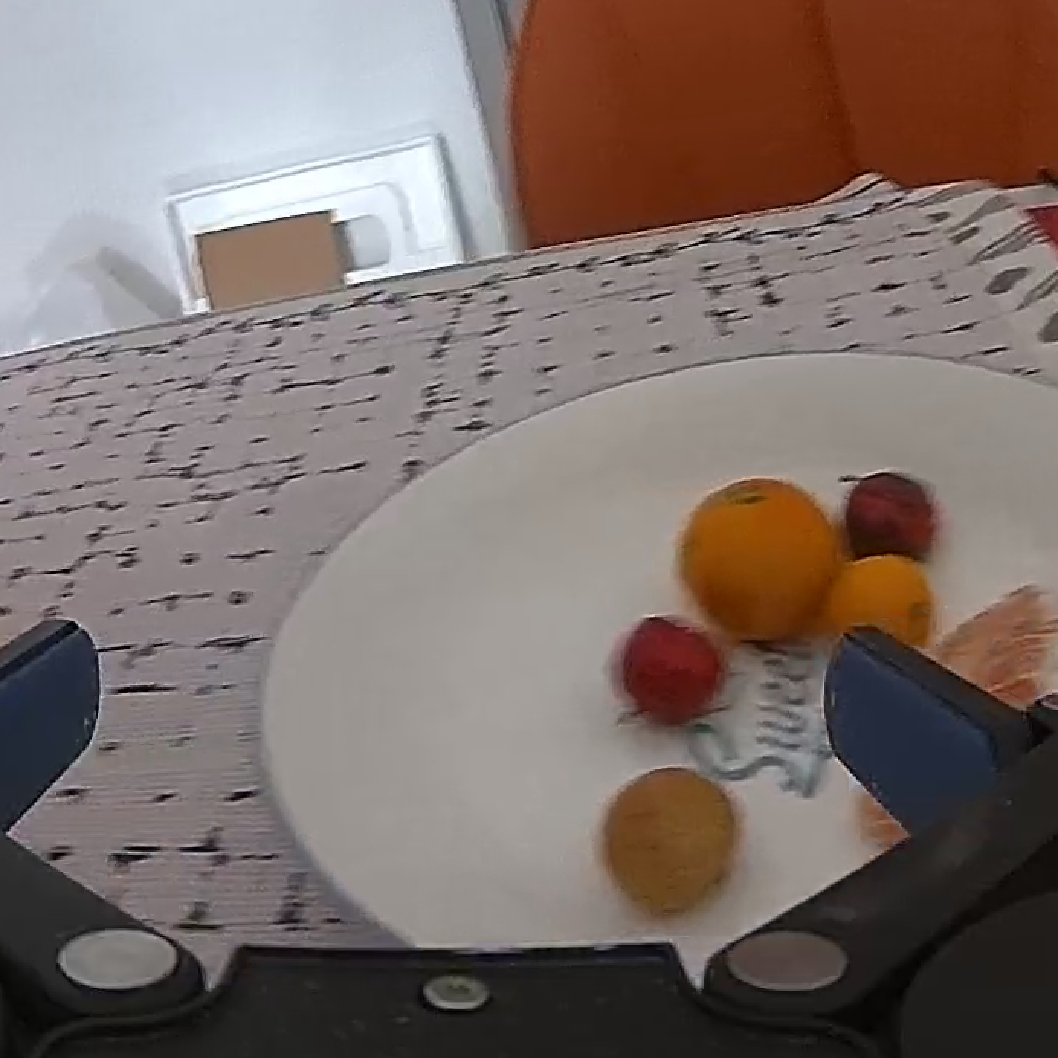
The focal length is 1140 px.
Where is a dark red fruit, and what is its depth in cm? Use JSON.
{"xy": [672, 670], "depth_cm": 23.2}
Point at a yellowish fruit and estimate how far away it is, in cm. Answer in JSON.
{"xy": [758, 553], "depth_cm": 24.3}
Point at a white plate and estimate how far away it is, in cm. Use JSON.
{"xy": [443, 733], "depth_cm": 24.4}
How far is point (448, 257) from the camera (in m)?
1.816
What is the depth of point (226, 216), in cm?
183.5
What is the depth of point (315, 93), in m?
1.768
